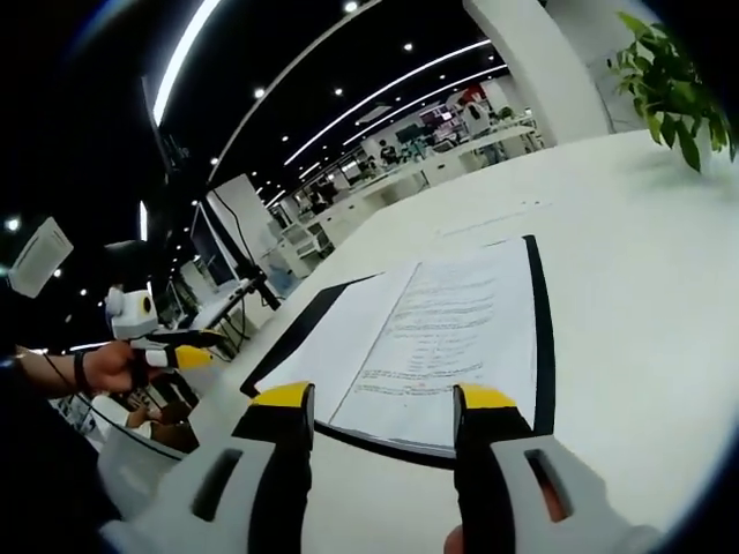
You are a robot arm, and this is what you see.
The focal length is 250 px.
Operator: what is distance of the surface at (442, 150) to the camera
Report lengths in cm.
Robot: 316.4 centimeters.
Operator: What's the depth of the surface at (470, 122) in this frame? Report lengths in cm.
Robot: 343.4 centimeters.
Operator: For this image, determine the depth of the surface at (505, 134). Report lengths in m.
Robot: 1.919 meters.
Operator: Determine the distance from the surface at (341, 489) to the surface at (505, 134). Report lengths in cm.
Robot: 278.8 centimeters.
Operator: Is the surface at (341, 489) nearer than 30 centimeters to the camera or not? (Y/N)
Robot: Y.
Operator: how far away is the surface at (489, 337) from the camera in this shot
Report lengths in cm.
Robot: 20.5 centimeters.
